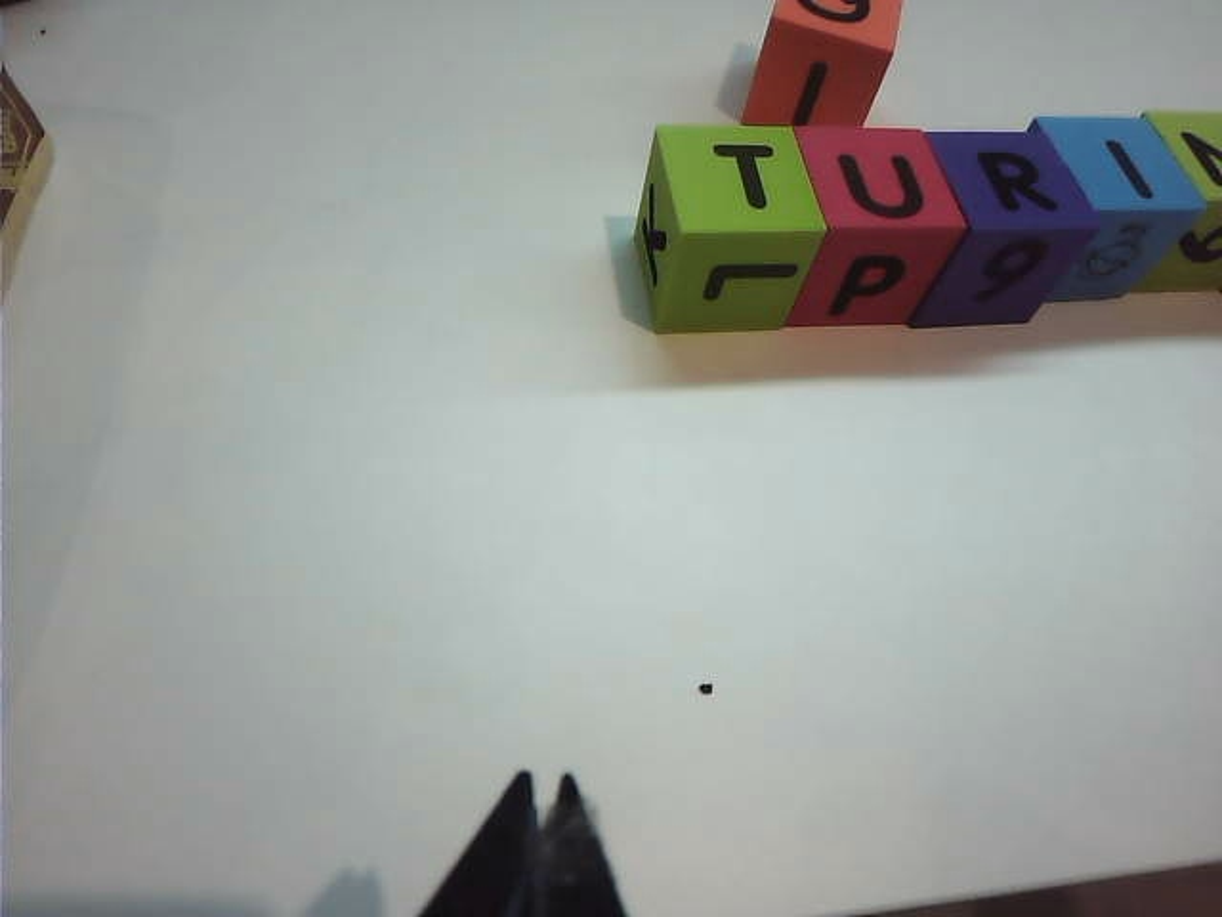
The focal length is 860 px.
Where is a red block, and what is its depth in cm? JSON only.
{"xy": [898, 224], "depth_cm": 28.9}
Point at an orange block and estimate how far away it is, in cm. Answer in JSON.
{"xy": [825, 56], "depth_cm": 35.0}
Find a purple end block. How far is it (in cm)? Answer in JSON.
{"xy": [1033, 220], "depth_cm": 30.0}
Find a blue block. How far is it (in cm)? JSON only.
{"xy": [1148, 201], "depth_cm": 31.4}
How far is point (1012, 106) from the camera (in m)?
0.421
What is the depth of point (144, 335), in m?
0.286
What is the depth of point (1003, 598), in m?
0.278
